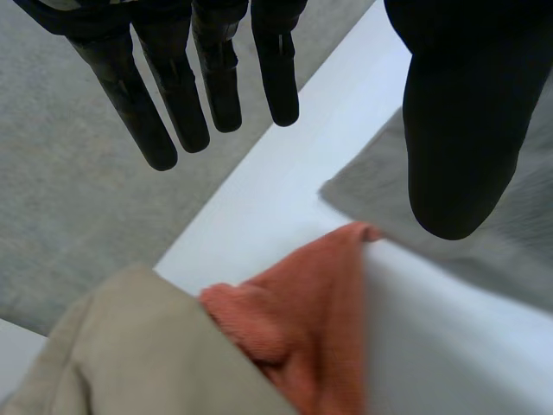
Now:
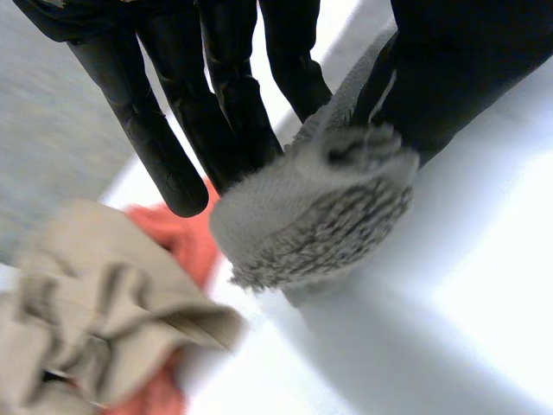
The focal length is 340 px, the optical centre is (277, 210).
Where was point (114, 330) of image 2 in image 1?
out of view
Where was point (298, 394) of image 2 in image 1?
out of view
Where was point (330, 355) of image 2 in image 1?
out of view
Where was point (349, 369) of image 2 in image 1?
out of view
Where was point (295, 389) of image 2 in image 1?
out of view
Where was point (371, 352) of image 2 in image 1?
out of view
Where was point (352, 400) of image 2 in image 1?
out of view
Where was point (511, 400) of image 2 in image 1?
out of view
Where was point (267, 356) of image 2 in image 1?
out of view
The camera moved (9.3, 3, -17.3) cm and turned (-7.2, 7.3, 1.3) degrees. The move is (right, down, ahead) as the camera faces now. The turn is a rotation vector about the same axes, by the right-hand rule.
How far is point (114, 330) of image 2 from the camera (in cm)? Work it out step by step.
Same point in image 1: out of view, so can't triangulate
Depth ≈ 28.1 cm
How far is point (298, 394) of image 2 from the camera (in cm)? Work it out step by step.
Same point in image 1: out of view, so can't triangulate
Depth ≈ 26.5 cm
